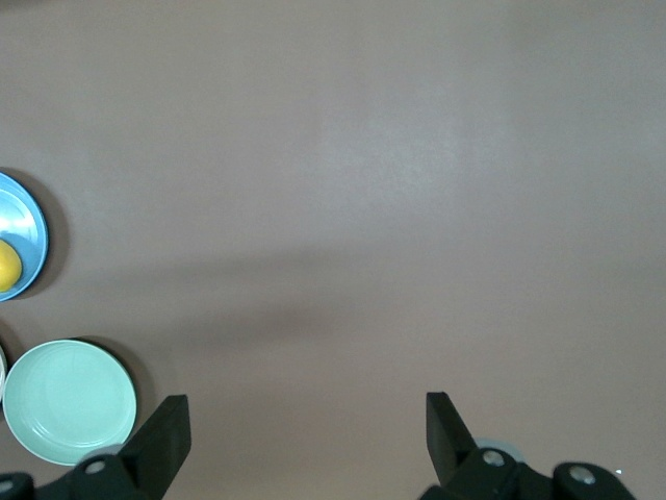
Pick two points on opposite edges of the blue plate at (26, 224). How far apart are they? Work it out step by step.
Actual size: about 15.1 cm
Opposite edges: (24, 188), (24, 291)
Apparent size = 291 - 188 = 103 px
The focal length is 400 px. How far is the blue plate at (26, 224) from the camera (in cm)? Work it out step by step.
Depth = focal length * actual size / apparent size = 400 * 15.1 / 103 = 58.6 cm
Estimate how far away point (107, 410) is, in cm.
62.6
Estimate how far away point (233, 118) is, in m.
0.574
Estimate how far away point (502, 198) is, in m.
0.586
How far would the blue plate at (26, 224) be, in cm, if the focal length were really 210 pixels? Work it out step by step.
Depth = focal length * actual size / apparent size = 210 * 15.1 / 103 = 30.8 cm
